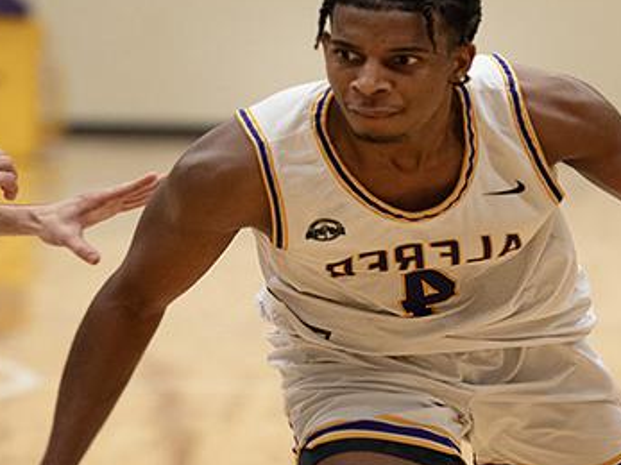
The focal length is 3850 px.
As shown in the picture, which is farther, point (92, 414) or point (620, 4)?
point (620, 4)

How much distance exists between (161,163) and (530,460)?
2169 centimetres

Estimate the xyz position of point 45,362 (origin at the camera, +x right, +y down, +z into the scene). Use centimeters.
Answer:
(-109, 53, 1586)

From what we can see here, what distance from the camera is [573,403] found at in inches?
297

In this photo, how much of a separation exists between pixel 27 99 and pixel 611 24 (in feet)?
19.5

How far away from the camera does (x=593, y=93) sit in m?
7.34

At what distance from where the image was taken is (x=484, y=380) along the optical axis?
24.8ft

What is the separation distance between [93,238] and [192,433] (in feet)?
27.8

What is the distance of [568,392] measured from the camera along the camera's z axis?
7564 millimetres

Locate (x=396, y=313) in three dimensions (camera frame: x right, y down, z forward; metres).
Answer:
(0.16, 0.16, 7.38)

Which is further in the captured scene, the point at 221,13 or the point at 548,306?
the point at 221,13

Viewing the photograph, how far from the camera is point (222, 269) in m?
21.2

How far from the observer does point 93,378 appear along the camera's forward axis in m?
7.09

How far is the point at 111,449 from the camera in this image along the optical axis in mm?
13136

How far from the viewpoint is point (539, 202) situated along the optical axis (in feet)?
23.7

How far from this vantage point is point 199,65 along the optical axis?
3316 centimetres

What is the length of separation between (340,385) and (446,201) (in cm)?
48

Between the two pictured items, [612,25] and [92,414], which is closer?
[92,414]

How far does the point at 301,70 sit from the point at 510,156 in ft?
84.9

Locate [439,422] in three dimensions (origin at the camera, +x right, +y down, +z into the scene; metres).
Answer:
(0.24, 0.36, 7.23)

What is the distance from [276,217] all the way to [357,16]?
0.54 meters
